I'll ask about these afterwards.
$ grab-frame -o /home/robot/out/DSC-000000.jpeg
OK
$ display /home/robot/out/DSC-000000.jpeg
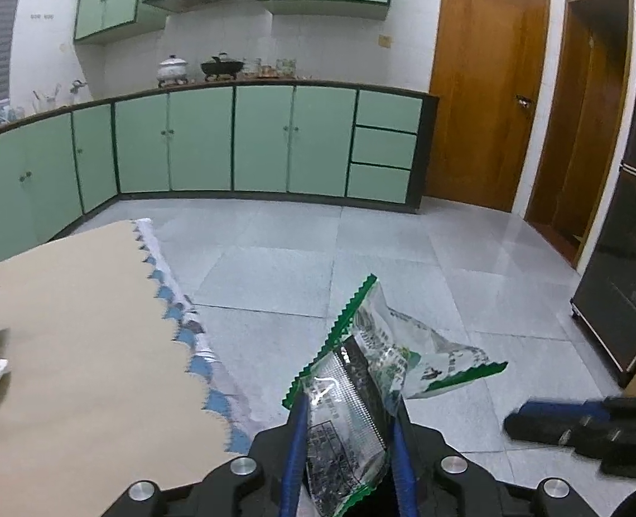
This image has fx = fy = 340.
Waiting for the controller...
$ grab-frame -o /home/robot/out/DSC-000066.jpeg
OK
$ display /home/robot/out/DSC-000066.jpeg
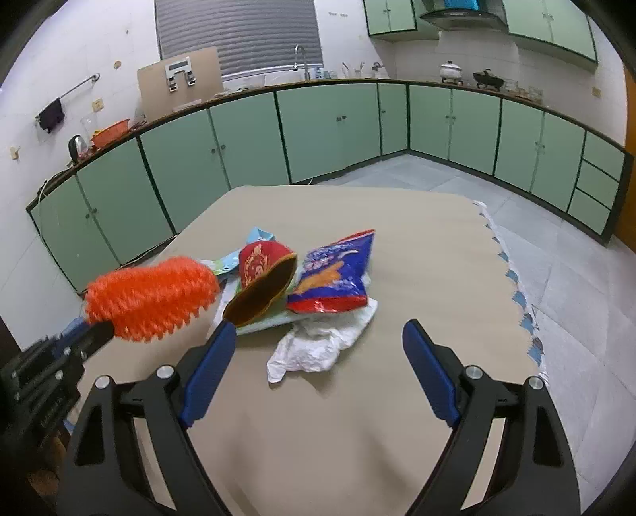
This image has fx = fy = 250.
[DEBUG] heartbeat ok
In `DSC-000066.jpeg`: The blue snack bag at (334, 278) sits 20.7 centimetres from the camera.
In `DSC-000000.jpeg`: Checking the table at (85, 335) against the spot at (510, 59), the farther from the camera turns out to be the spot at (510, 59).
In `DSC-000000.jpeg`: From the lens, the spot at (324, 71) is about 221.4 centimetres away.
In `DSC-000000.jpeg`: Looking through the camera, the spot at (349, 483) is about 8.7 centimetres away.
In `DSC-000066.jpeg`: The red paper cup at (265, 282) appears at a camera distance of 20.4 centimetres.
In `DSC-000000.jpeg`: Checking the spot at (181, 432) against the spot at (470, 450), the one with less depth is the spot at (181, 432).
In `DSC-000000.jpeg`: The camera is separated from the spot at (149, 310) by 27.9 centimetres.
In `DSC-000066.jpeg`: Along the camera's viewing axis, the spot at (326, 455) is 14.0 centimetres out.
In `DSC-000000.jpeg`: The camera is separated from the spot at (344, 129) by 191.9 centimetres.
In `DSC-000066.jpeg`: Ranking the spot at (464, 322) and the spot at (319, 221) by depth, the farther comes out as the spot at (319, 221).
